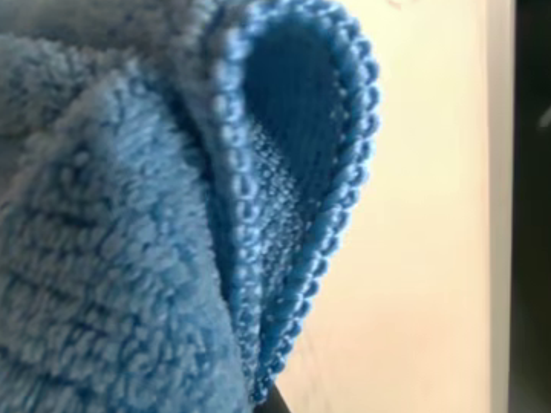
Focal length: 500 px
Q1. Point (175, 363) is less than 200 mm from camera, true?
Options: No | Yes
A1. Yes

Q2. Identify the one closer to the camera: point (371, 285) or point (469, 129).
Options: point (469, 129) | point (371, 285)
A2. point (469, 129)

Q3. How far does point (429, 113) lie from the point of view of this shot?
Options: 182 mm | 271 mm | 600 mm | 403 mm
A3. 403 mm

